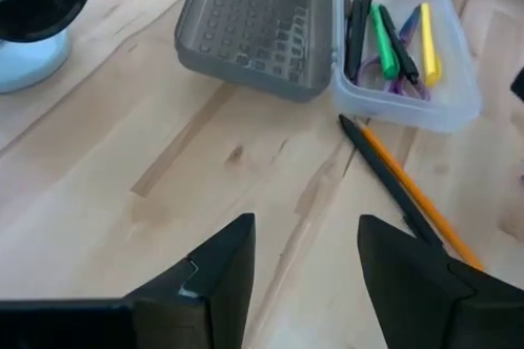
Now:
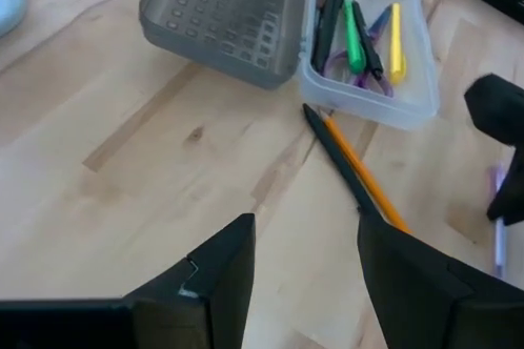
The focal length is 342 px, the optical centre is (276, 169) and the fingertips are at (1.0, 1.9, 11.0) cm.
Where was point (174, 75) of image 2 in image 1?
[210, 95]
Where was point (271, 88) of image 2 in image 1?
[306, 102]
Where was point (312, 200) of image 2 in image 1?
[356, 213]
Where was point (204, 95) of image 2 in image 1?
[242, 113]
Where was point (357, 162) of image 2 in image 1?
[398, 170]
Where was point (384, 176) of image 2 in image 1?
[428, 182]
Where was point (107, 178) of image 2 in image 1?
[156, 202]
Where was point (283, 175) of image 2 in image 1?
[325, 188]
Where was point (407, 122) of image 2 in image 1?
[448, 124]
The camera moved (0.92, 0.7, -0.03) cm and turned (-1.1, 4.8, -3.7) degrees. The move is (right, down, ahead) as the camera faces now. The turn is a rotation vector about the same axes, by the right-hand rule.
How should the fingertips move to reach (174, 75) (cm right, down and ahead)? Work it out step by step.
Same point in image 1: (210, 95)
Lens distortion: small
Corrected for the turn = (210, 95) rotated by (1.1, -4.8, 3.7) degrees = (185, 81)
Disparity in x = 185 - 174 = 11 px
Pixels from centre = 185 - 276 = -91 px
Depth = (focal length * move right - pixels from centre * move ahead) / disparity = (342 * 0.92 - (-91) * (-0.03)) / 11 = (314.64 - 2.73) / 11 = 311.91 / 11 = 28.4 cm
Right of the camera ~ -8.6 cm
Down from the camera ~ -7.9 cm
Offset = (right, down, depth) - fingertips = (-8.6, -7.9, 28.4) - (1.0, 1.9, 11.0) = (-9.6, -9.8, 17.4) cm
Between the fingers? no
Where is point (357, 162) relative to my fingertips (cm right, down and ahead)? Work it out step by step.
Same point in image 1: (398, 170)
Lens distortion: small
Corrected for the turn = (398, 170) rotated by (1.1, -4.8, 3.7) degrees = (366, 170)
Disparity in x = 366 - 357 = 9 px, too small to triangulate
Depth ~ 29.6 cm
Right of the camera = (x - centre x) * depth / focal length = (357 - 276) * 29.6 / 342 = 7.0 cm
Down from the camera = (y - centre y) * depth / focal length = (162 - 169) * 29.6 / 342 = -0.6 cm
Offset = (right, down, depth) - fingertips = (7.0, -0.6, 29.6) - (1.0, 1.9, 11.0) = (6.0, -2.5, 18.6) cm
Between the fingers? no
